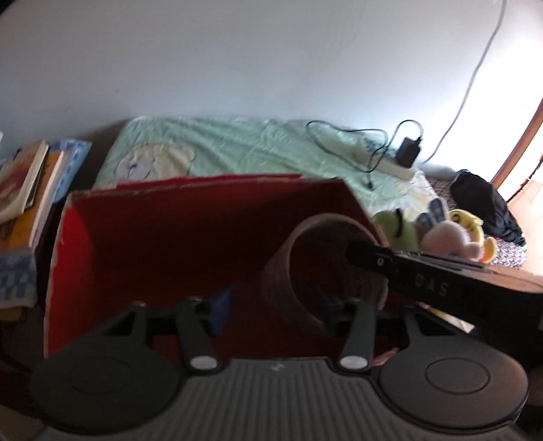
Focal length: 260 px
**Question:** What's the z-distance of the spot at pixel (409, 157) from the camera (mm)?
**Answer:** It's about 524 mm away.

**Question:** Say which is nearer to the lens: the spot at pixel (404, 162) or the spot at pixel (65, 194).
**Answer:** That would be the spot at pixel (65, 194).

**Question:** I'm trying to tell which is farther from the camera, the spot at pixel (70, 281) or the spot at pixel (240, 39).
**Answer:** That would be the spot at pixel (240, 39).

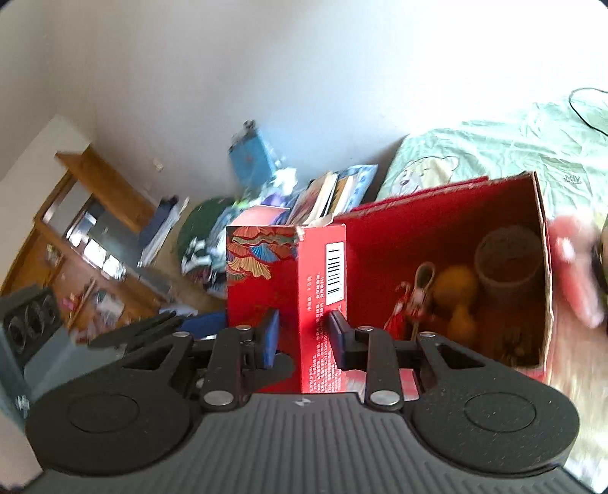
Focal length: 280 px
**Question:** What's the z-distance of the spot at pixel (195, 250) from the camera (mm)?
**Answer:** It's about 854 mm away.

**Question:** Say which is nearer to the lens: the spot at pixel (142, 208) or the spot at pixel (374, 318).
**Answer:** That would be the spot at pixel (374, 318).

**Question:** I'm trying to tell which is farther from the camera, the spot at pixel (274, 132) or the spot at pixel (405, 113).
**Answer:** That would be the spot at pixel (274, 132).

